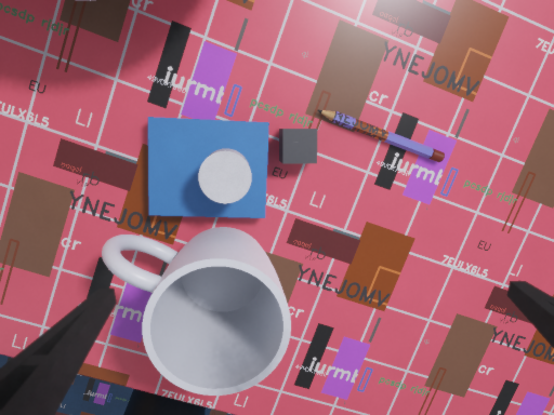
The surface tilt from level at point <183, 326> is 86°.
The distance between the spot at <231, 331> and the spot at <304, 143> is 14 cm.
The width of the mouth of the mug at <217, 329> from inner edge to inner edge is 7 cm.
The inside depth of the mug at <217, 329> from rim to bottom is 9 cm.
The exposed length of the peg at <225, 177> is 3 cm.
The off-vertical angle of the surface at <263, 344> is 1°.
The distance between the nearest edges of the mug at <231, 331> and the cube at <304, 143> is 6 cm.
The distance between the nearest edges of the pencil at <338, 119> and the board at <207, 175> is 4 cm.
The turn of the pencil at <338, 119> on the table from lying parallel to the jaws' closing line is 21°.
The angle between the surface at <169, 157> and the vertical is 90°.
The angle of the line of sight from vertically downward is 12°.
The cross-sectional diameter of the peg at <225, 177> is 3 cm.
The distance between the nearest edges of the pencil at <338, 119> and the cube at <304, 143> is 1 cm.
